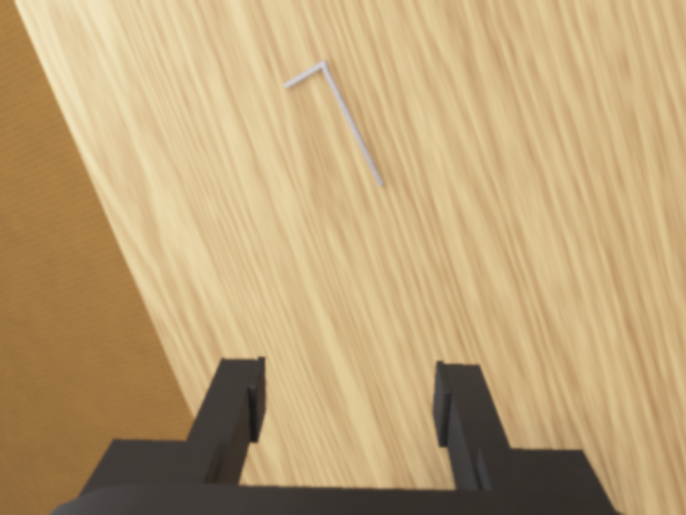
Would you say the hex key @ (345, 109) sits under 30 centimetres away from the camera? No.
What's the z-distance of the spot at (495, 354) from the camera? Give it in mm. 412 millimetres.
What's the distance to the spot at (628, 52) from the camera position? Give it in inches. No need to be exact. 13 inches.
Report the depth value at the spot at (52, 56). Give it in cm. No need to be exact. 46 centimetres.
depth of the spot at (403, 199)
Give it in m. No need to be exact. 0.40 metres.
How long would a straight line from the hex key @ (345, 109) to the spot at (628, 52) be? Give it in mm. 165 millimetres.
